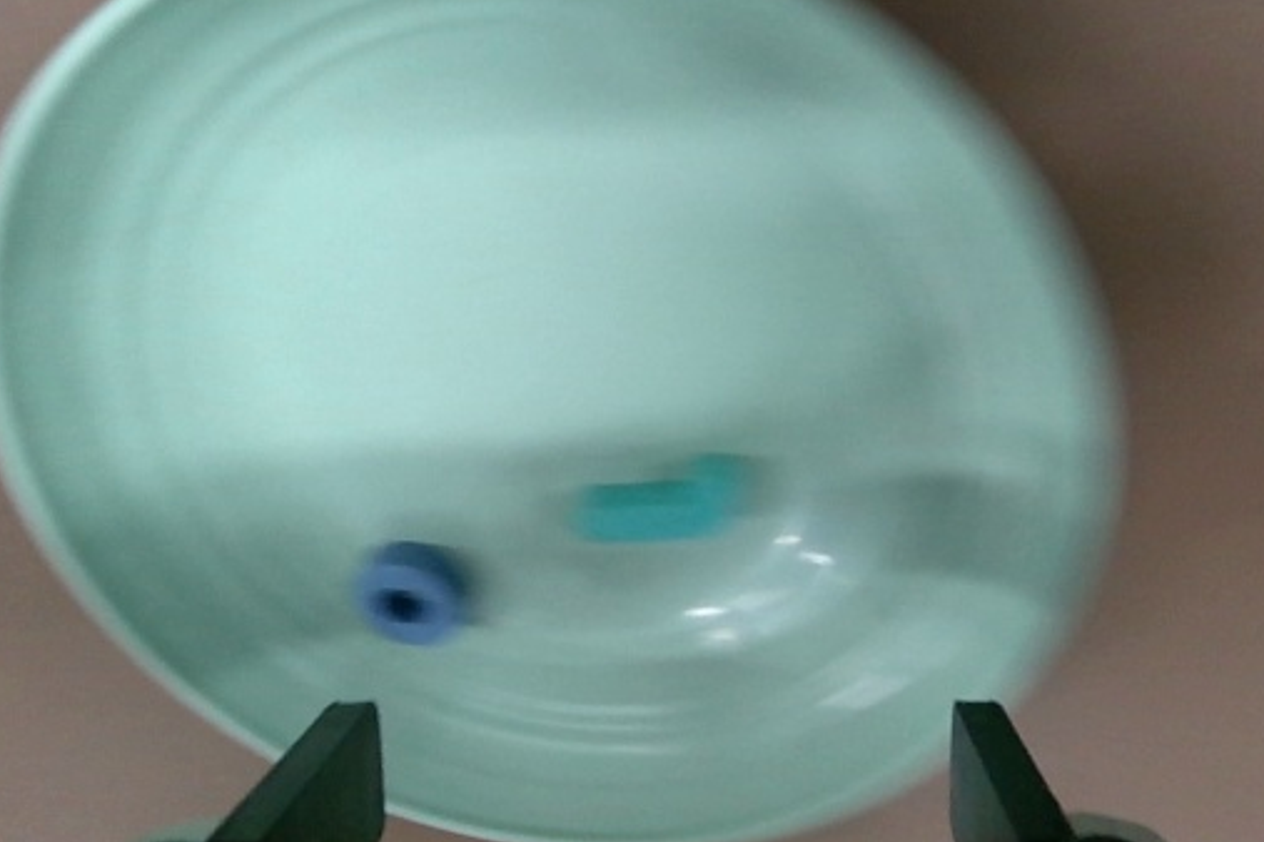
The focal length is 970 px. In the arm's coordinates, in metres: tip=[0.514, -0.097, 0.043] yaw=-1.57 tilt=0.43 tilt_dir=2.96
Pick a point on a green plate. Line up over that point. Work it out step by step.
Green plate: pixel (450, 220)
Going straight down, the gripper lands at: (697, 548)
Error right in the picture: about -0.042 m
Error up in the picture: about 0.072 m
Picture right, in the arm's axes = (cos(yaw), sin(yaw)) = (cos(-1.57), sin(-1.57)) = (0.001, -1.000)
Picture up, in the arm's axes = (-sin(yaw), cos(yaw)) = (1.000, 0.001)
Move = error right * picture right + error up * picture up = -0.042 * (0.001, -1.000) + 0.072 * (1.000, 0.001) = (0.072, 0.042) m
Target = tip + move = (0.514, -0.097) + (0.072, 0.042) = (0.586, -0.055) m
Length of the move = sqrt(0.072^2 + 0.042^2) = 0.083 m
Lined up before moving (within 0.02 m)? 0.083 >= 0.02, so no
